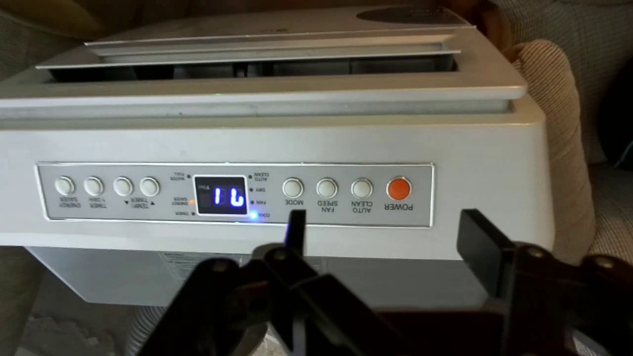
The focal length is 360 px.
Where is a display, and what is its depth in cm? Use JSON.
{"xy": [220, 189], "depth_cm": 28.0}
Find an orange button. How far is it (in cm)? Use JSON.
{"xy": [398, 187], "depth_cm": 26.1}
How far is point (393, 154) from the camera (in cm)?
25.7
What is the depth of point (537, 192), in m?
0.25
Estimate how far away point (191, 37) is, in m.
0.41
